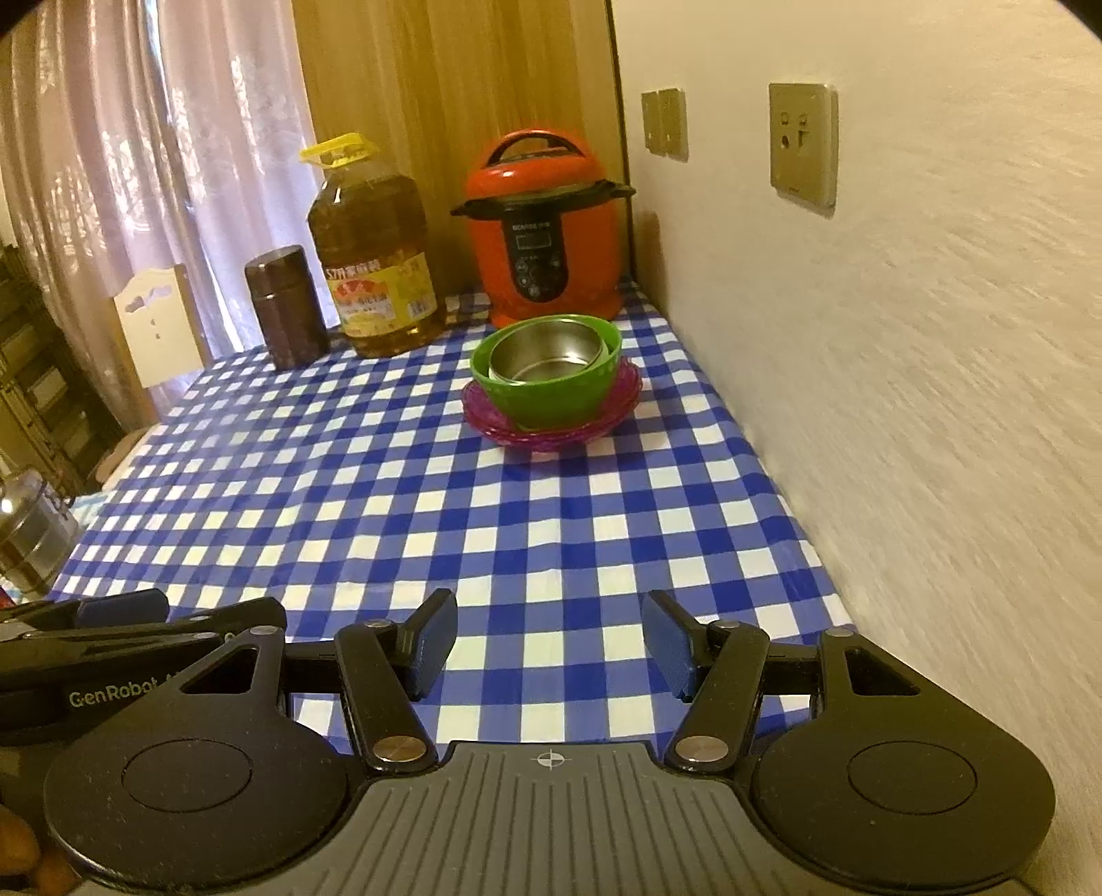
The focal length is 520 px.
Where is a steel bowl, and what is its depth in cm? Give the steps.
Position in the image: (545, 349)
Edge pixels: (490, 358), (603, 339)
Apparent span = sqrt((603 - 490)**2 + (358 - 339)**2) = 115 px
True span ~ 11.5 cm
Depth = focal length * true span / apparent span = 520 * 11.5 / 115 = 52.0 cm
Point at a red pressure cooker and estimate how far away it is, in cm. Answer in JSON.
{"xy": [545, 234], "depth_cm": 60.8}
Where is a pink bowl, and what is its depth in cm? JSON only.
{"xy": [621, 400], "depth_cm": 47.8}
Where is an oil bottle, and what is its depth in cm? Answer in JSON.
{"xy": [365, 219], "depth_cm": 61.9}
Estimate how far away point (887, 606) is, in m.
0.278
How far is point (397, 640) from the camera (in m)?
0.094
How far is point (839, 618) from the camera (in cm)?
31.9
